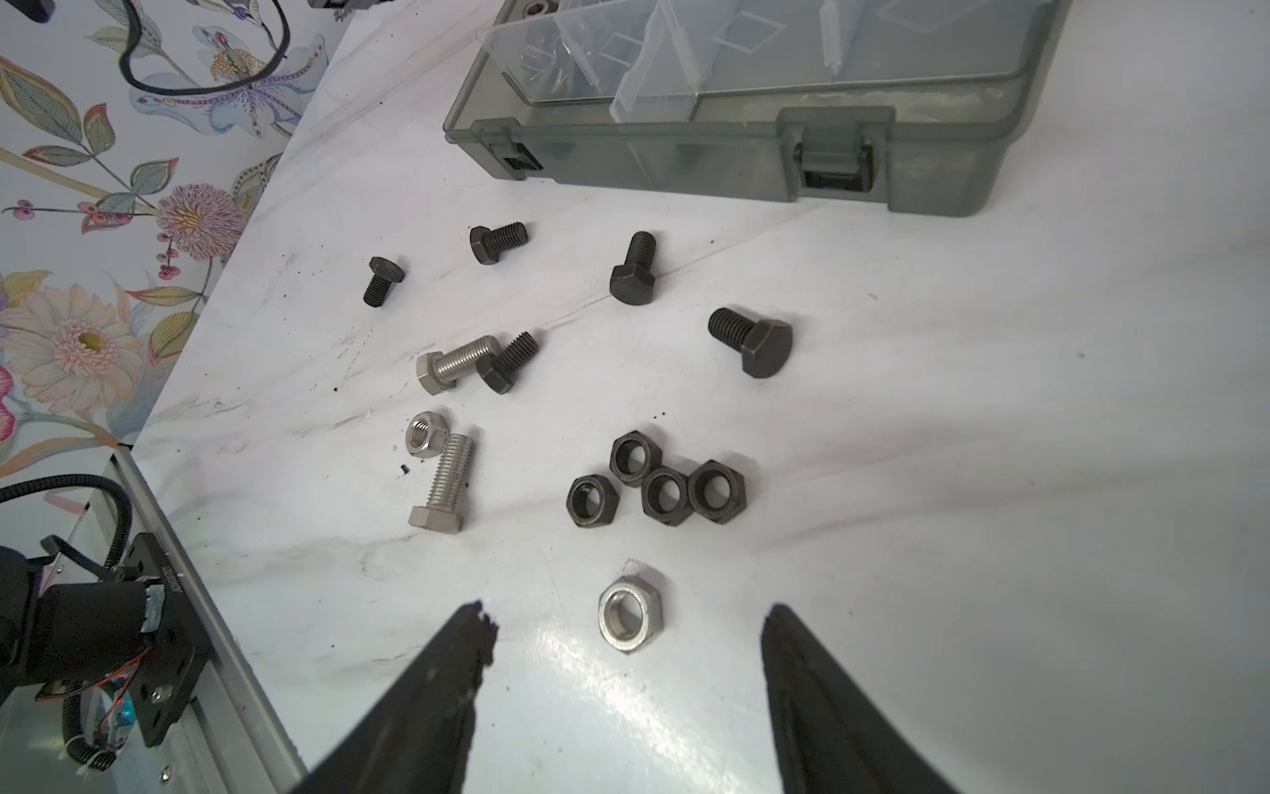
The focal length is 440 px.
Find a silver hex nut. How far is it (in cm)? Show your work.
Pixel: (629, 614)
Edges: (603, 636), (656, 588)
Apparent size = sqrt((656 - 603)**2 + (636 - 588)**2) = 72 px
True size ~ 2.8 cm
Depth = focal length * true size / apparent size = 440 * 2.8 / 72 = 17.1 cm
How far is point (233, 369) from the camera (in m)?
0.457
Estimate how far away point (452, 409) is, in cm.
27.8
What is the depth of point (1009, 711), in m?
0.127
